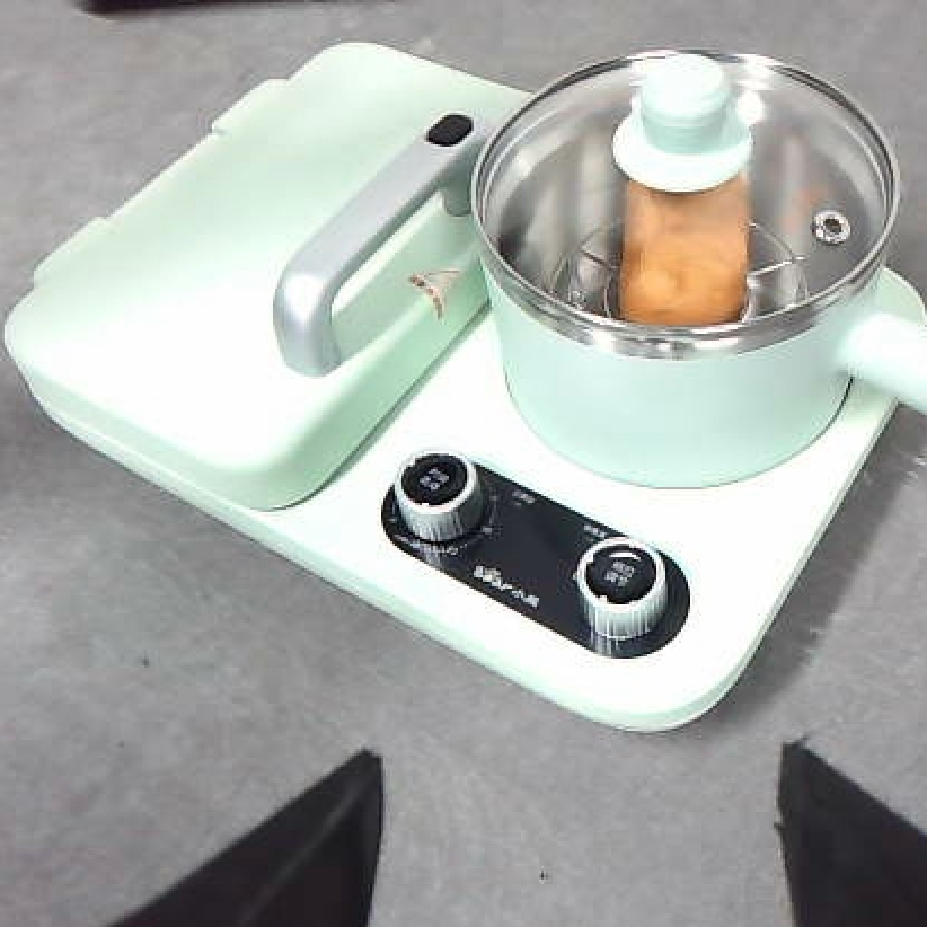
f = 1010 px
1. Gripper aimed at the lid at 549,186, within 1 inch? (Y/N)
N
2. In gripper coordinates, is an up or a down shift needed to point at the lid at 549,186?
up
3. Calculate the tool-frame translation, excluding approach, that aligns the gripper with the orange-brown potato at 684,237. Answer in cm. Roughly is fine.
right by 4 centimeters / up by 4 centimeters
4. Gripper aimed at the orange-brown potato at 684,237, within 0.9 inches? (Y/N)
N
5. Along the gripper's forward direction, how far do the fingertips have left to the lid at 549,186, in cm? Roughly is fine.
34 centimeters
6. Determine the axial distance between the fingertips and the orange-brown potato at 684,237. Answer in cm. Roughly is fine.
28 centimeters
